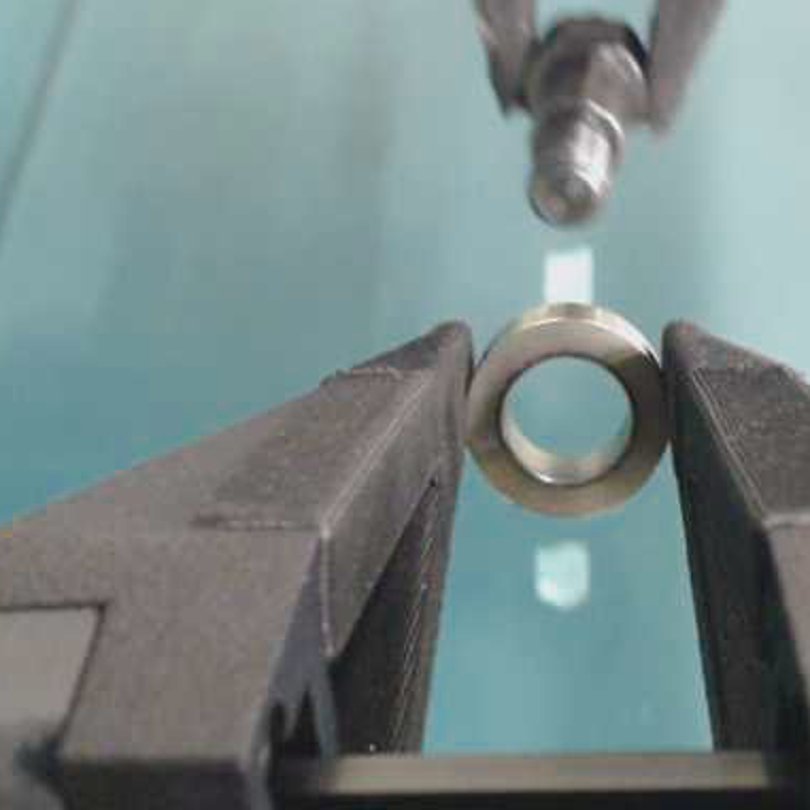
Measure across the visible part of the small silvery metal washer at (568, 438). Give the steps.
Real size ~ 2.5 cm
Opposite edges: (568, 305), (568, 515)
Apparent size = 515 - 305 = 210 px
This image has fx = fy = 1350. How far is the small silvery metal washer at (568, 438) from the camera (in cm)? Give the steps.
Depth = focal length * real size / apparent size = 1350 * 2.5 / 210 = 16.1 cm
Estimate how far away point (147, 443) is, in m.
0.29
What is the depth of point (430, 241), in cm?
32.5
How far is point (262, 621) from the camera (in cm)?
7.5
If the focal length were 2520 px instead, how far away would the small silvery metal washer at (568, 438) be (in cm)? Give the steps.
Depth = focal length * real size / apparent size = 2520 * 2.5 / 210 = 30.0 cm
